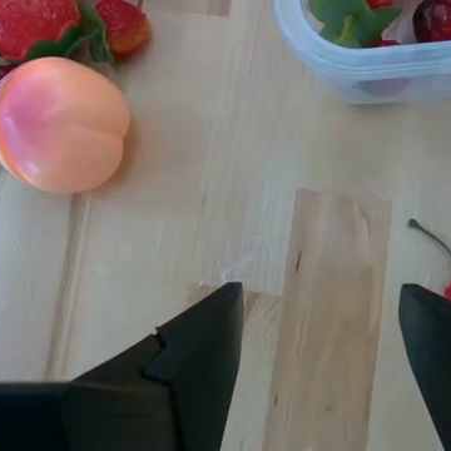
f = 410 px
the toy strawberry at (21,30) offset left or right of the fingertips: left 11.9 cm
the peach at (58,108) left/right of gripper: left
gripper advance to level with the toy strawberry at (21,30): 8.7 cm
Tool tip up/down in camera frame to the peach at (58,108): up
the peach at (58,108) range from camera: 15.2 cm
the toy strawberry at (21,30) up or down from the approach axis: up
